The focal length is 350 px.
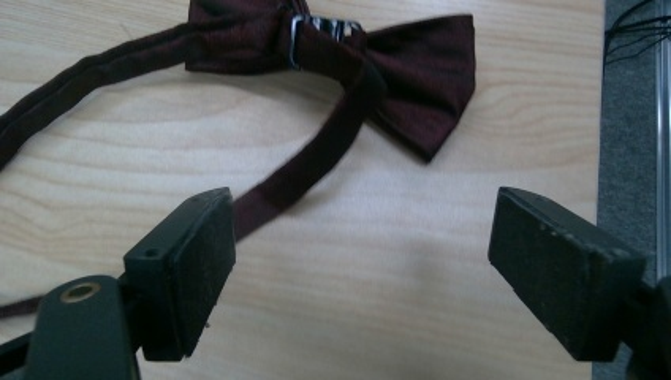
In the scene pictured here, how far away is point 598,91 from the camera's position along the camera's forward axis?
14.7 centimetres

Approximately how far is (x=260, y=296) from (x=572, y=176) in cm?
13.1

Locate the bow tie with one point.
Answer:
(372, 64)

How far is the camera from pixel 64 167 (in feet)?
0.459

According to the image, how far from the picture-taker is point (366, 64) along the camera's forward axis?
0.129 m

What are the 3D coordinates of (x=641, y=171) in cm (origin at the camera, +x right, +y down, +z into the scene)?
(76.4, -4.4, 85.0)

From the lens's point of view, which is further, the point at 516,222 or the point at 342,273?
the point at 342,273

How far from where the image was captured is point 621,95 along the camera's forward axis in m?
0.904

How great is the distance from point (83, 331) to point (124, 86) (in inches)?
5.08

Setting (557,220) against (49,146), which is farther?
(49,146)

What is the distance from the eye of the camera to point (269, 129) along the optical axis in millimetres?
143

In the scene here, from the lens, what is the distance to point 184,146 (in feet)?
0.465

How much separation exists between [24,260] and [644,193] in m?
1.125

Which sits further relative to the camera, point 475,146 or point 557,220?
point 475,146

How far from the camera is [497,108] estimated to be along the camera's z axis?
14.5 cm

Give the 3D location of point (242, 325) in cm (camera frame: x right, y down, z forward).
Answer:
(-3.4, 5.0, 12.5)

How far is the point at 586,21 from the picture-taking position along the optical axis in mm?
155

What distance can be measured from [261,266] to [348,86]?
0.079 m
